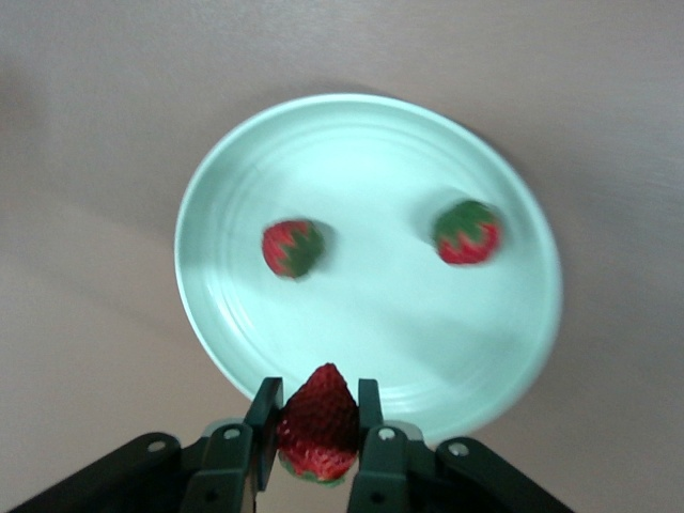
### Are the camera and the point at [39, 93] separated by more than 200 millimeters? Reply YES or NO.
YES

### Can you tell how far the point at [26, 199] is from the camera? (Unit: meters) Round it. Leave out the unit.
0.27

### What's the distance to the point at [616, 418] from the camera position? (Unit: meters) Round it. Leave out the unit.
0.24

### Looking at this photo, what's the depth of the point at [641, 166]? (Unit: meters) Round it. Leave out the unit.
0.18

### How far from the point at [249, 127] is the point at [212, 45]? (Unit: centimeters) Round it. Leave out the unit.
5

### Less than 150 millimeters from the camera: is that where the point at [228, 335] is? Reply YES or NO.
NO

